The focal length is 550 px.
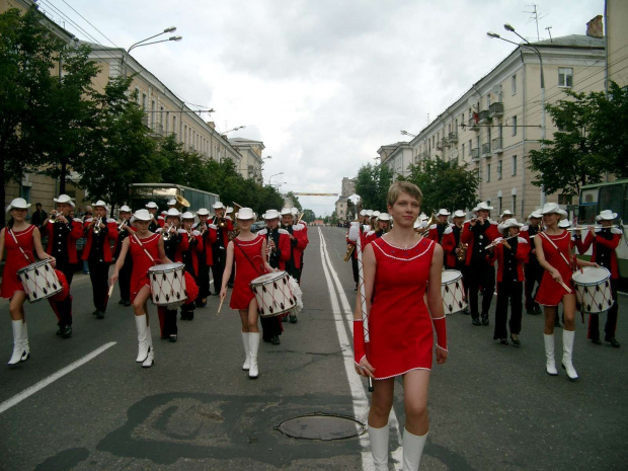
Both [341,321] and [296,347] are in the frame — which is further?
[341,321]

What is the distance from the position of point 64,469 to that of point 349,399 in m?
2.64

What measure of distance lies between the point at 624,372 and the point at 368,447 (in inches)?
158

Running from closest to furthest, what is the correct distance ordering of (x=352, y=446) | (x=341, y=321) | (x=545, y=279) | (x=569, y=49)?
1. (x=352, y=446)
2. (x=545, y=279)
3. (x=341, y=321)
4. (x=569, y=49)

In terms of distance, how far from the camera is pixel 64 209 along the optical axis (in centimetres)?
983

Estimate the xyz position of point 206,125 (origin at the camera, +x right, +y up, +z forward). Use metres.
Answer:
(-14.06, 14.39, 71.88)

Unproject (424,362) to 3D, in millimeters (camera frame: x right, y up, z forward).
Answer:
(672, -767, 3340)

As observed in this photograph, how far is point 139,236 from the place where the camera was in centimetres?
719

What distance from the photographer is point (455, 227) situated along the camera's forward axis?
11.5 meters

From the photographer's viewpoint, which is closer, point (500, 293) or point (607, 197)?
point (500, 293)

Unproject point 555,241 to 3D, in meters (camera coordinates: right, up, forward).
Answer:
(2.87, -0.07, 6.55)

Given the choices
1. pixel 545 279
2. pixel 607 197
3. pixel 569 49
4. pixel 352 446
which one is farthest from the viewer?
pixel 569 49

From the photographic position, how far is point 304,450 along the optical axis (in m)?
4.25

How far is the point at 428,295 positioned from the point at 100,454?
8.92ft

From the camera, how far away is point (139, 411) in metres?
5.08

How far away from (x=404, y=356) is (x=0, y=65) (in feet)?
47.2

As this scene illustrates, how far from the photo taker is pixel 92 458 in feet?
13.3

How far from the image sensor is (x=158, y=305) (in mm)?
6867

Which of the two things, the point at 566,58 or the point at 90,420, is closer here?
the point at 90,420

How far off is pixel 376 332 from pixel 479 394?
2824mm

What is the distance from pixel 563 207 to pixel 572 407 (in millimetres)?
32871

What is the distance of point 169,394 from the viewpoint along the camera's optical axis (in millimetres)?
5594

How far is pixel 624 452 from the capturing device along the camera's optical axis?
425cm
